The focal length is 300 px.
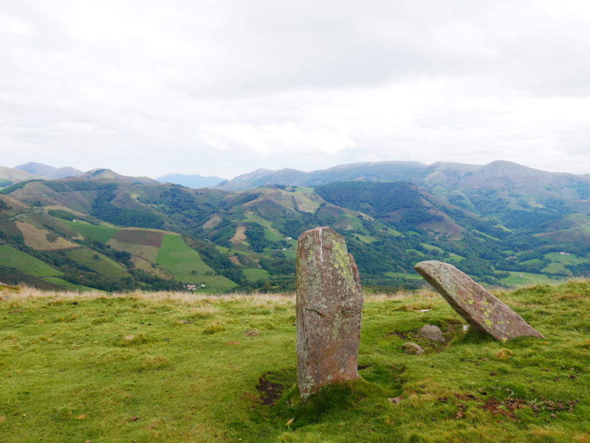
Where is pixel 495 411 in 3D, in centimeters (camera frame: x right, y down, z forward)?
(431, 409, 650)

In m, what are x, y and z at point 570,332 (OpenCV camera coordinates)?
(9.65, 3.87, 10.58)

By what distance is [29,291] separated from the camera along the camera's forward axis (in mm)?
22938

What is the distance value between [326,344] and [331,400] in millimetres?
1385

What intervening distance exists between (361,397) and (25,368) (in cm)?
1185

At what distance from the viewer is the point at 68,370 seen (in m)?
10.8

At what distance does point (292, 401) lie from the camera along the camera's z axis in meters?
8.43

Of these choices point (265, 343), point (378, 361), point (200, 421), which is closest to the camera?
point (200, 421)

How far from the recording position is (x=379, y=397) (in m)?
7.91

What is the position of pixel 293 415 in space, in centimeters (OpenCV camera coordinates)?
(-4, 509, 792)

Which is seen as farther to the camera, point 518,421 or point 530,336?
point 530,336

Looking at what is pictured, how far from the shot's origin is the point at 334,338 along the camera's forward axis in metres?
8.52

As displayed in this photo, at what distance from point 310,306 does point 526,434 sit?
504 cm

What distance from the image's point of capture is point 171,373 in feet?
34.2

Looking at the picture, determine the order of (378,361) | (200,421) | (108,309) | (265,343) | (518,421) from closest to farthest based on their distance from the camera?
(518,421) < (200,421) < (378,361) < (265,343) < (108,309)

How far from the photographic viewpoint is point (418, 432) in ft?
19.8

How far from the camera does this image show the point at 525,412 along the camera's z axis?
6.39m

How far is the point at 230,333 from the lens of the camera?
14867 millimetres

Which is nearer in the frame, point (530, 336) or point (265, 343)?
point (530, 336)

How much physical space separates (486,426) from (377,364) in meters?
4.33

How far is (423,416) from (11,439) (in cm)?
945

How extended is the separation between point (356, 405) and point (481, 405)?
112 inches

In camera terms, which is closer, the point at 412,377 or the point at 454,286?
the point at 412,377
